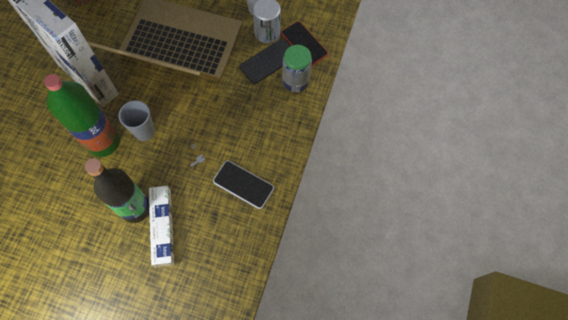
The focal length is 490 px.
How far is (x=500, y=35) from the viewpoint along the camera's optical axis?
7.556 ft

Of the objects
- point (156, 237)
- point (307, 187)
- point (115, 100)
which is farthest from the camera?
point (307, 187)

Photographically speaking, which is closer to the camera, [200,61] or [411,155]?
[200,61]

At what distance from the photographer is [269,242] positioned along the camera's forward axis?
1186mm

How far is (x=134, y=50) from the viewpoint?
1.363m

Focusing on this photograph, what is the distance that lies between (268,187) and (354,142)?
0.942 meters

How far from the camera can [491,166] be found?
6.763 ft

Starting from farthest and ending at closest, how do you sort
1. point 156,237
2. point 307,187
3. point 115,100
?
point 307,187, point 115,100, point 156,237

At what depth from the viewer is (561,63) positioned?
7.382ft

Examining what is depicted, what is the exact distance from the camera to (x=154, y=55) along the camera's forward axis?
1358mm

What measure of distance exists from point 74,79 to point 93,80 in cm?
15.4

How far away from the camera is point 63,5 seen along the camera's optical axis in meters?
1.431

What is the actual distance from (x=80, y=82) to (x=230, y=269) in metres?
0.622

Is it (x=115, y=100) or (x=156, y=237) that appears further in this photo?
(x=115, y=100)

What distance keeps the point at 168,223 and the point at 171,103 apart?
343 millimetres

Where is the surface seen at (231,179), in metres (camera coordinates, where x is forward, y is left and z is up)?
(1.234, 0.132, -0.049)

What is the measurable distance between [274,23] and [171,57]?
30.3 cm

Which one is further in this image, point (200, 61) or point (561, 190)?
point (561, 190)

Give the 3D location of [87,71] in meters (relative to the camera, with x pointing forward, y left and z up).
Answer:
(1.167, 0.471, 0.212)

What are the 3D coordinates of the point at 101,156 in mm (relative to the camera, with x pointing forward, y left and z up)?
(1255, 471, 9)

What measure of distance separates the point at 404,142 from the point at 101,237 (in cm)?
135.2

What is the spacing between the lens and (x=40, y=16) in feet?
3.421

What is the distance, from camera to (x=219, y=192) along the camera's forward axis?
122.9cm
